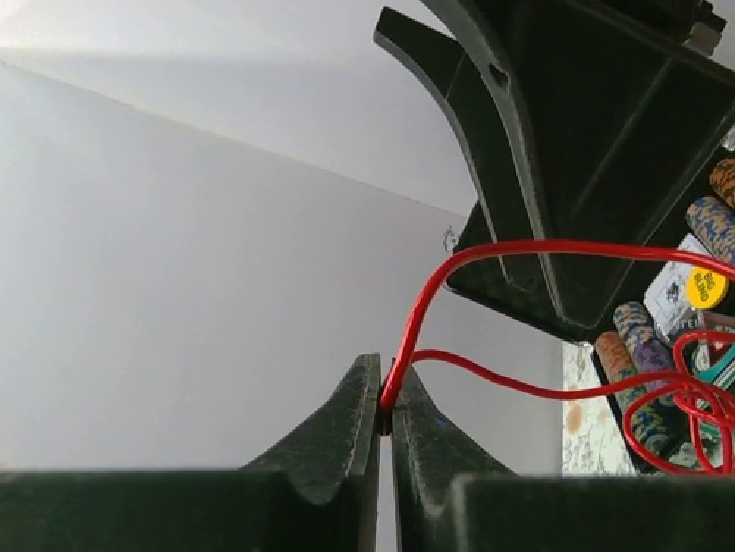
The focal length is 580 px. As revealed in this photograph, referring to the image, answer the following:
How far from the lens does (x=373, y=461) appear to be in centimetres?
8.0

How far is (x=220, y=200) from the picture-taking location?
0.848 meters

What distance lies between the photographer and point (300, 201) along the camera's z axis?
0.886 meters

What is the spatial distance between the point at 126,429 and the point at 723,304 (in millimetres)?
649

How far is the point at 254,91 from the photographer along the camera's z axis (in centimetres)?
79.8

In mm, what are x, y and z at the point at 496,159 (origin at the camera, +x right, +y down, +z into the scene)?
(51, -46, 227)

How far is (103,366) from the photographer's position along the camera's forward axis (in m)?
0.689

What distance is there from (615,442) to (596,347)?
0.116 metres

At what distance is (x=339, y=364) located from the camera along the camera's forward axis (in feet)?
2.535

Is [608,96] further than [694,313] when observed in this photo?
No

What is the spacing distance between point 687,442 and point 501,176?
16.64 inches

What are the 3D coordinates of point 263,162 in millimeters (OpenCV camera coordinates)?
(-160, -174, 902)

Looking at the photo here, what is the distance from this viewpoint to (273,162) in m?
0.907

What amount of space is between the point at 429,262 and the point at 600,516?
2.855 ft

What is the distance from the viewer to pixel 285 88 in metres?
0.784

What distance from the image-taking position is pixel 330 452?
0.083 metres

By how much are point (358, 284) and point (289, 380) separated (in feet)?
0.596

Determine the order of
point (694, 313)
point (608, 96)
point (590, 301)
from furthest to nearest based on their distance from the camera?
point (694, 313) > point (590, 301) > point (608, 96)

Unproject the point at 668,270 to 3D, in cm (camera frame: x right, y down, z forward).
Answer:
(33.3, -0.6, 62.1)

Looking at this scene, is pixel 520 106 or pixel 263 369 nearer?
pixel 520 106

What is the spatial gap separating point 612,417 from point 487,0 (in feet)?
2.145

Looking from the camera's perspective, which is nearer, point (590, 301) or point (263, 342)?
point (590, 301)

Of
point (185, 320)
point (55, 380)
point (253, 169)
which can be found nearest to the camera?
point (55, 380)
